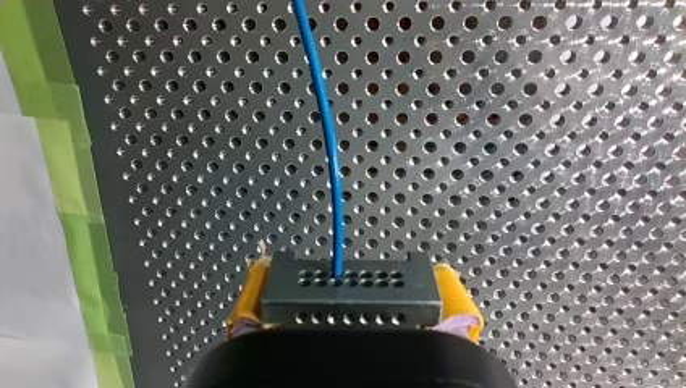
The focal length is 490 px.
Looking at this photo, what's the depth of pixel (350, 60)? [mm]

319 mm.

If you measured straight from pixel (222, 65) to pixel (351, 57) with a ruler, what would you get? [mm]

89 mm.

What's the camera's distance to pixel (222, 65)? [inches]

13.1 in.

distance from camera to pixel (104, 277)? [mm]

431 mm.

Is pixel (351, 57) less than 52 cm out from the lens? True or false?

True.

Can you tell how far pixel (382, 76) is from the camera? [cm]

32.1 cm.

